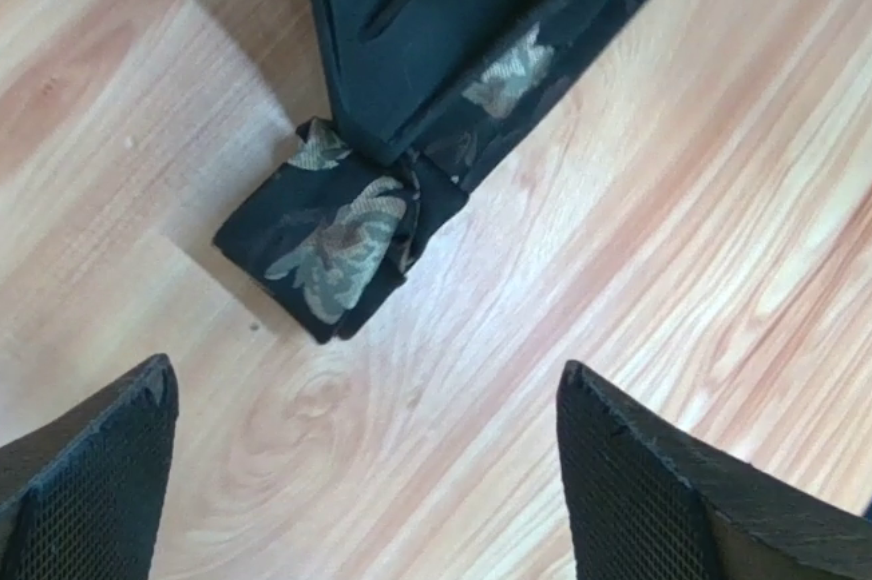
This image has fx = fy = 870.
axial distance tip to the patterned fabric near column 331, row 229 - 2.5 in
